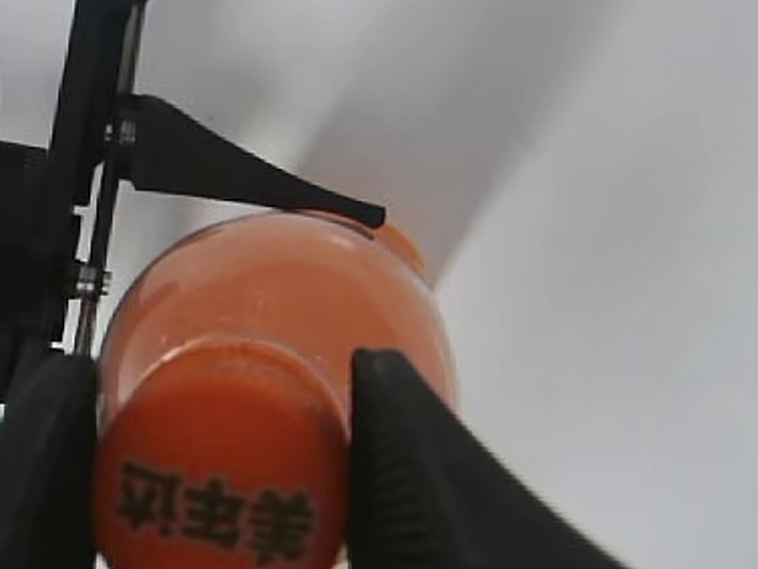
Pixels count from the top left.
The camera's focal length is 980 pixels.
How far is the orange cap from the end effector fingertips? Round it.

roughly 2 cm

